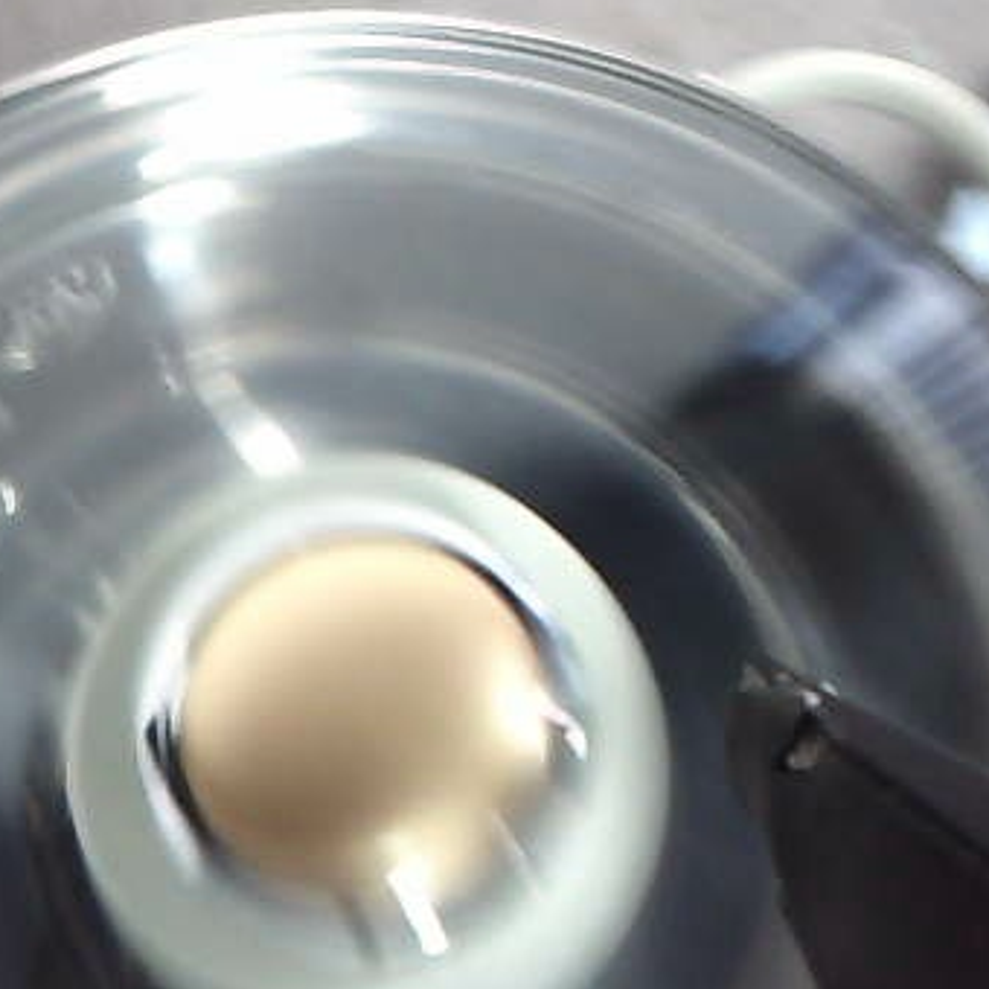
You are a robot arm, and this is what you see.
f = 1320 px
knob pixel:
(365, 711)
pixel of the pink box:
not in frame
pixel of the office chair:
no office chair visible
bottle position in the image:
not found
